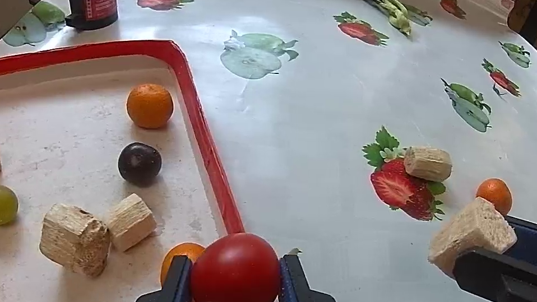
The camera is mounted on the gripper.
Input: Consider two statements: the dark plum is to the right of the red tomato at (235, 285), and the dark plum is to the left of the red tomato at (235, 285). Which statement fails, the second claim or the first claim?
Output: The first claim.
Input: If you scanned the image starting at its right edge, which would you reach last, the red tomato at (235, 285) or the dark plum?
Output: The dark plum.
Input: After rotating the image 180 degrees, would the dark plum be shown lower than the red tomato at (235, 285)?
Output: Yes.
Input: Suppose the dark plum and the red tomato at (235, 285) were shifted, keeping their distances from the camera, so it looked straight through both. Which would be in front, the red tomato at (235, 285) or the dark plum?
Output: The red tomato.
